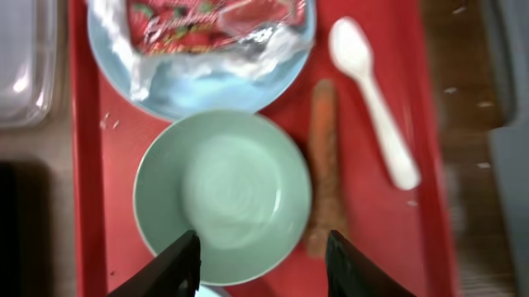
1. The red tray at (399, 228) sits on which side of the fingers, left or right?
right
2. From the wrist cam's point of view, where is the white spoon at (351, 53) relative to the gripper's aim, horizontally and vertically in cm?
right: 7.8 cm, then up: 4.5 cm
3. In the wrist camera image, what side-to-side and up-down translation aligns the tool tip with the blue plate at (183, 97) in cm?
left: 7.0 cm, then up: 1.1 cm
4. How far ahead of the fingertips is the white spoon at (351, 53), measured along the gripper's pointing direction in cm?
approximately 18.0 cm
5. tcp to the red tray at (399, 228) along the approach axis, how far
Answer in cm.
approximately 10.9 cm
